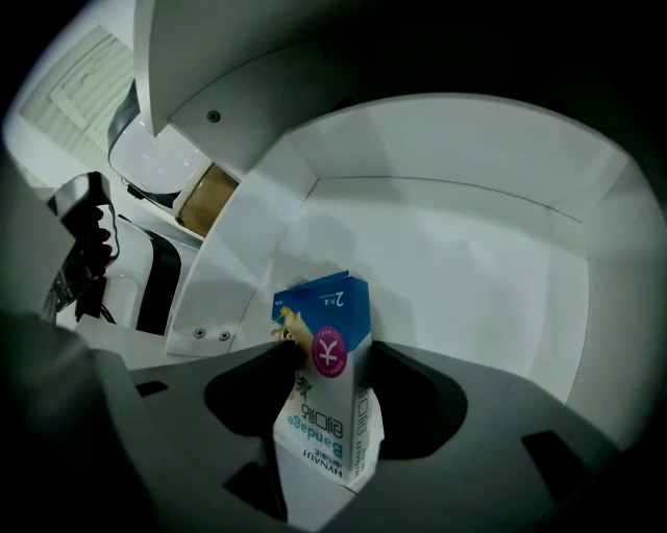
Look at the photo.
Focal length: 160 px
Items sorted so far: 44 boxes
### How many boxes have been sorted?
44 boxes

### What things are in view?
Bandage box, black gripper fingers, white bin, screws, brown box-like object, black and white equipment

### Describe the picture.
A gripper with black fingertips holds a blue and white bandage box over an empty white bin, with another robotic device and other objects in the background at left.

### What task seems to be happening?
The gripper seems to be moving a bandage box into or out of a white bin.

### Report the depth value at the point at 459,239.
10 centimeters

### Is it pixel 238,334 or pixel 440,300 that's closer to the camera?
Pixel 440,300

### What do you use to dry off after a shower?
A towel

